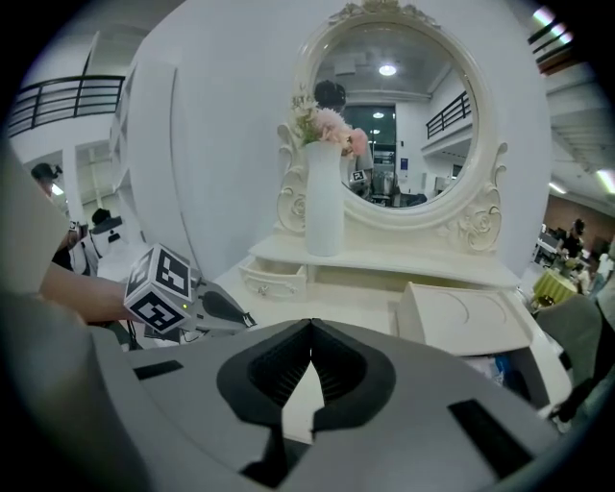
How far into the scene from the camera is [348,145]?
262mm

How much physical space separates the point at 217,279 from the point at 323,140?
46.3 cm

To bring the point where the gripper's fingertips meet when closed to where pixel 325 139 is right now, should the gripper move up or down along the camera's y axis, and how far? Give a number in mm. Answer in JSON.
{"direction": "up", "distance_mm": 251}

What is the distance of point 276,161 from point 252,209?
184mm

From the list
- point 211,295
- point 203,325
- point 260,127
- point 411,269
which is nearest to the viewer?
point 203,325

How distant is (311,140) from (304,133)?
0.071 feet

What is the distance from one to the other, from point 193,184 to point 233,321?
2.173 ft

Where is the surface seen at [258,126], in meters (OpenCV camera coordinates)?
(-0.158, -0.362, 0.346)

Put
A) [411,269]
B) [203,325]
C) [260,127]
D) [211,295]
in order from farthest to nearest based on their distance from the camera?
1. [260,127]
2. [411,269]
3. [211,295]
4. [203,325]

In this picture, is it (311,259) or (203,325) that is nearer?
(203,325)

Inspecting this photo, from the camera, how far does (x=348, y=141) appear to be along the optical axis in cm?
25.5

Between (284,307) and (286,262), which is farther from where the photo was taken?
(286,262)

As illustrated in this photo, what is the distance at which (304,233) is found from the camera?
42.8cm

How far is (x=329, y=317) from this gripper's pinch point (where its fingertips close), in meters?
0.20

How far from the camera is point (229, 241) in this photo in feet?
1.96

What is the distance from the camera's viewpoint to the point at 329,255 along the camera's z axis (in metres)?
0.33

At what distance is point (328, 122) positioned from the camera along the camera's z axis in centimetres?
21.2

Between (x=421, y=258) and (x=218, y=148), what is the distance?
72.2 centimetres

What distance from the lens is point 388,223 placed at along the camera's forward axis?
0.34m

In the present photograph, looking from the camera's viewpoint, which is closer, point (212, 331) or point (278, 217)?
point (212, 331)

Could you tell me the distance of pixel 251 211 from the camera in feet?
1.60

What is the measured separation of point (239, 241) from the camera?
1.877ft

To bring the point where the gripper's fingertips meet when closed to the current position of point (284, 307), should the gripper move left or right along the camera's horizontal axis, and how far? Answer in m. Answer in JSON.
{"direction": "left", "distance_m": 0.050}

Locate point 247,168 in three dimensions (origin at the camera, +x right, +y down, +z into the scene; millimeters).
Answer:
(-207, -257, 419)

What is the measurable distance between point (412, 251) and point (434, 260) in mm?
60

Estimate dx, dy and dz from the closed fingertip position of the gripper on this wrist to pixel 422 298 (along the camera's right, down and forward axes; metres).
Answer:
(0.190, 0.031, 0.090)

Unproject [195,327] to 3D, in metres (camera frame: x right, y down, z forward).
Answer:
(-0.155, 0.108, 0.150)
